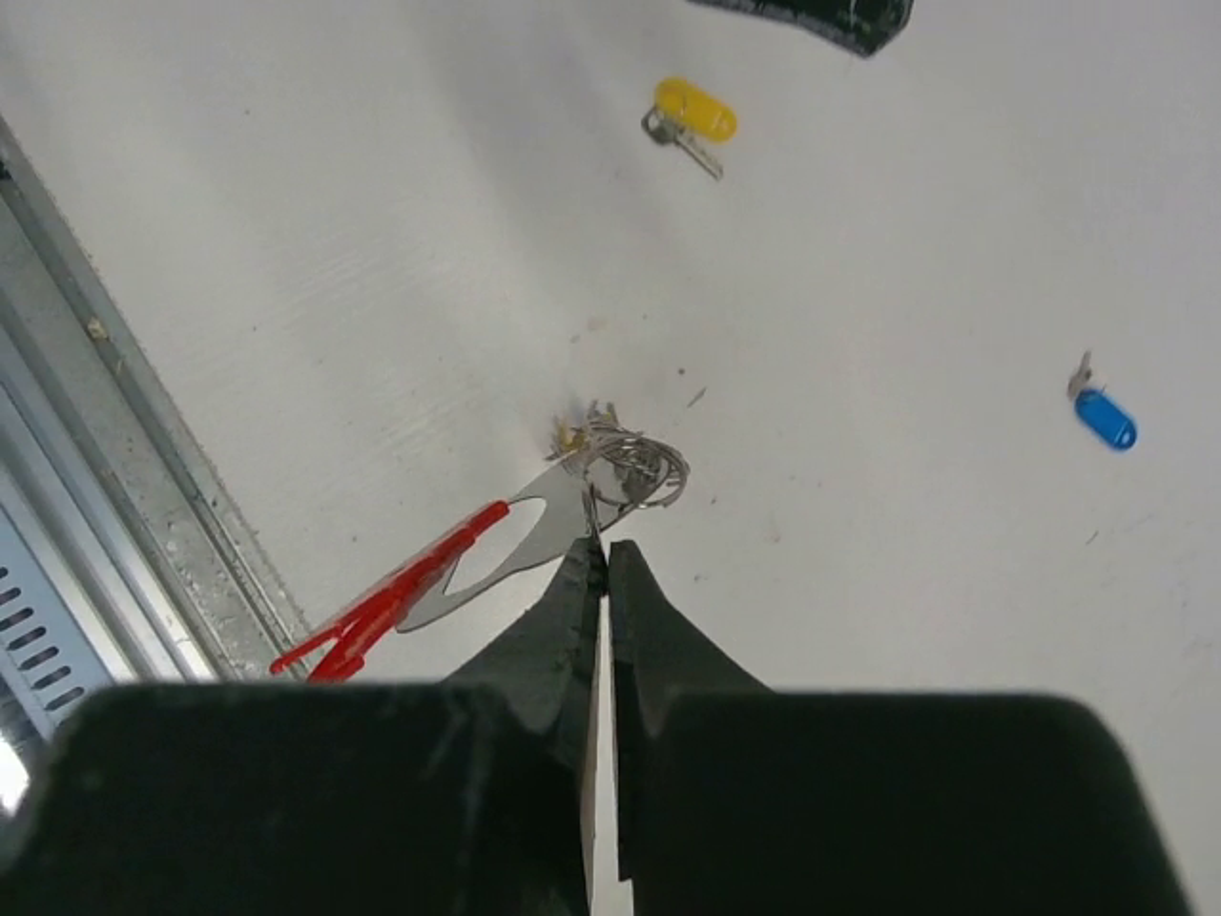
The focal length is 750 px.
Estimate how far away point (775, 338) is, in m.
0.414
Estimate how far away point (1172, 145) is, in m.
0.465
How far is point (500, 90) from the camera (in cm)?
38.7
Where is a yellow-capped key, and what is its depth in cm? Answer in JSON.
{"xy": [683, 104], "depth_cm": 40.3}
